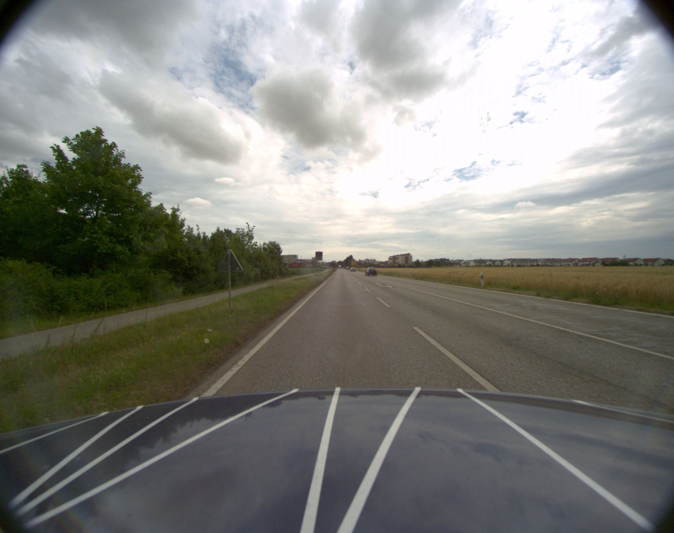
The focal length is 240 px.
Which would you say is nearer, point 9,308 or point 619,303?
point 9,308

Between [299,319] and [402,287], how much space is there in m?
11.6

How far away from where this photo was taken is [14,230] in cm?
1138

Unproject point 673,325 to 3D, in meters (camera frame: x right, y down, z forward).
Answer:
(8.37, 1.41, 5.91)

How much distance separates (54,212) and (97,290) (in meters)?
4.68

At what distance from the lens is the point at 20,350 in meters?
5.40

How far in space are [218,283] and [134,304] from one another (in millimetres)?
6973

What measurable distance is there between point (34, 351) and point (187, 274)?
11.1m

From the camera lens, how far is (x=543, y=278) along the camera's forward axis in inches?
529

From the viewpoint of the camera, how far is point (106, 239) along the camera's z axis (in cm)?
1052

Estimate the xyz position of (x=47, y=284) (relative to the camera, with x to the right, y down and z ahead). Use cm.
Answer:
(-1022, 53, 831)

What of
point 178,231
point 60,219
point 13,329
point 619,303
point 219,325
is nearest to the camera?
point 219,325

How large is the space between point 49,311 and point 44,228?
4.11m

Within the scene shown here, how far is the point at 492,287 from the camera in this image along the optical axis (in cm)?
1500

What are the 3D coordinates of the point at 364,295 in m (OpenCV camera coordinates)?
(1.54, 1.53, 13.76)

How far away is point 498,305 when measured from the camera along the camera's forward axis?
936 centimetres

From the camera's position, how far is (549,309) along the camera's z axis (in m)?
8.27

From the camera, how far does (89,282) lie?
422 inches

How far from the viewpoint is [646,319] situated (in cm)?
654

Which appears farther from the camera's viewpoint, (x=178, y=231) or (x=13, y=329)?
(x=178, y=231)

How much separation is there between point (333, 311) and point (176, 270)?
1256 cm

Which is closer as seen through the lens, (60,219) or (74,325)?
(74,325)

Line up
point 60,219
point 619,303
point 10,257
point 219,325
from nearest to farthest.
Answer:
point 219,325 < point 619,303 < point 60,219 < point 10,257
